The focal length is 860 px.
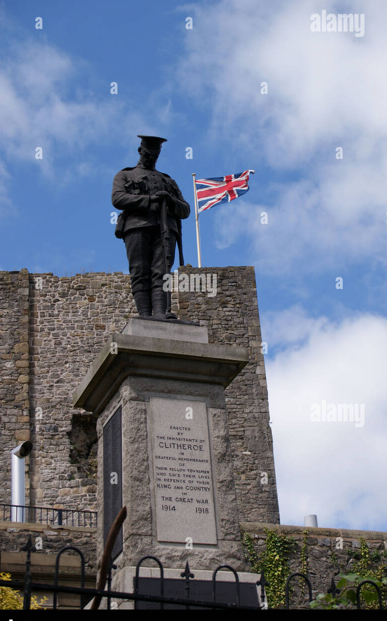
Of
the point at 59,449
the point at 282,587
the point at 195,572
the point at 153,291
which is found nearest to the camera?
the point at 195,572

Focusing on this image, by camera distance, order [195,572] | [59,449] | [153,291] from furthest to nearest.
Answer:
[59,449] → [153,291] → [195,572]

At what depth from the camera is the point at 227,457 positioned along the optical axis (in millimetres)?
6971

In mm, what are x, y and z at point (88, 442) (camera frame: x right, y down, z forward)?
(-2877, 3624, 23550)

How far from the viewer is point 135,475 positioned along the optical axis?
6.53 metres

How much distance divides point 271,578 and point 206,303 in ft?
38.6

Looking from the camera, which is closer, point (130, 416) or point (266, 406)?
point (130, 416)

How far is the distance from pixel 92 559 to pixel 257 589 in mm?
9003

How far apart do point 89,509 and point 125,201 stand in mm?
15646

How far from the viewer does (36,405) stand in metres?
23.7

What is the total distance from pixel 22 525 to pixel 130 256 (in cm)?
856

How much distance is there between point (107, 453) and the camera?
7186 mm

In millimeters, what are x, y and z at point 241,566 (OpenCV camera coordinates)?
(358, 1931, 6486)

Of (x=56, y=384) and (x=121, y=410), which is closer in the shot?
(x=121, y=410)

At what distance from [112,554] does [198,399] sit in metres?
1.41

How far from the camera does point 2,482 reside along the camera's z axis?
22092 millimetres

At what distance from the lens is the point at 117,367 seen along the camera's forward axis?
6988mm

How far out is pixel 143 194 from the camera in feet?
25.5

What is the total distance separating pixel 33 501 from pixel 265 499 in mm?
5978

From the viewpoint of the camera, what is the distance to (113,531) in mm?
5684

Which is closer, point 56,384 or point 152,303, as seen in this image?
point 152,303

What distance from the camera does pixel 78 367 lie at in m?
24.4

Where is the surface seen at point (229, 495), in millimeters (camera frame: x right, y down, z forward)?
(280, 1463, 6792)
